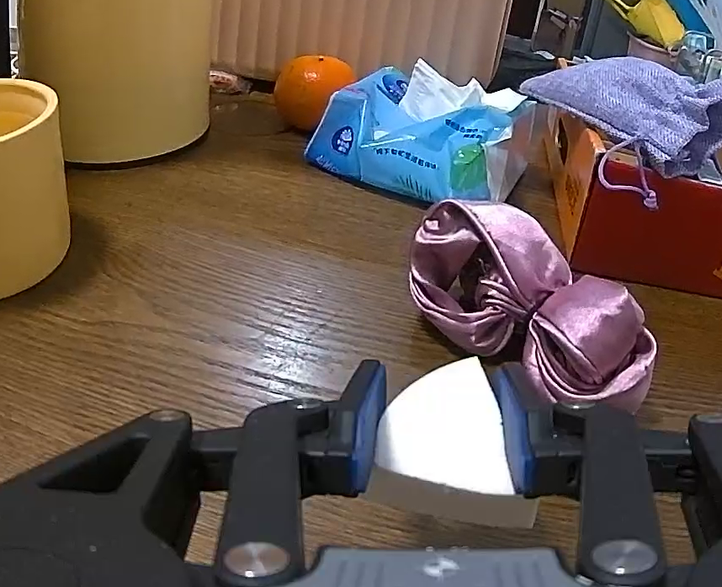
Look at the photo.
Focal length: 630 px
1. From the camera, how far is the point at column 406, row 223? Round it.
Depth: 0.37 m.
2. What is the distance between the camera and the point at column 711, row 111? Round it.
0.29 m or so.
3. distance camera the point at column 326, row 74
Round it.
I'd say 0.44 m.
4. How much larger is the depth of the point at column 685, row 36 than that of the point at column 642, row 233? Round it.
That's about 1.68 m.
5. Need depth of the point at column 383, row 207 from the camera. Round it.
About 0.38 m.
6. If you stretched a string from the point at column 685, row 36 straight to the point at column 326, row 74, how long would it be? Round it.
I get 2.15 m.
7. How far does the point at column 383, row 207 sit from the point at column 642, row 233? Round it.
0.15 m
